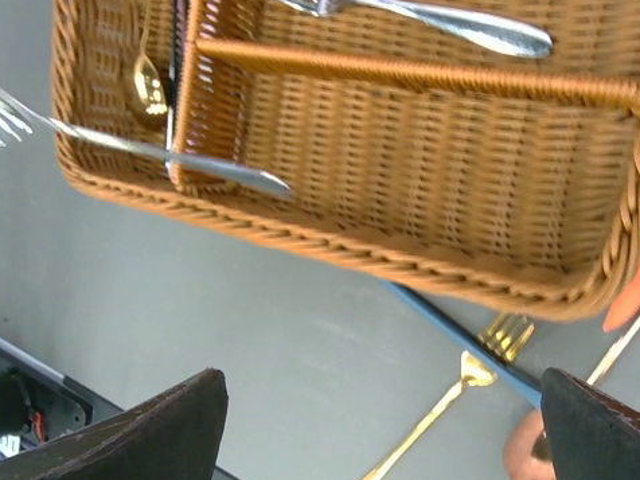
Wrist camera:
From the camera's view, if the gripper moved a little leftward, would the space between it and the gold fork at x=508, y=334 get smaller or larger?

Larger.

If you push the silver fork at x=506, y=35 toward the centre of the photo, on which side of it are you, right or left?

Right.

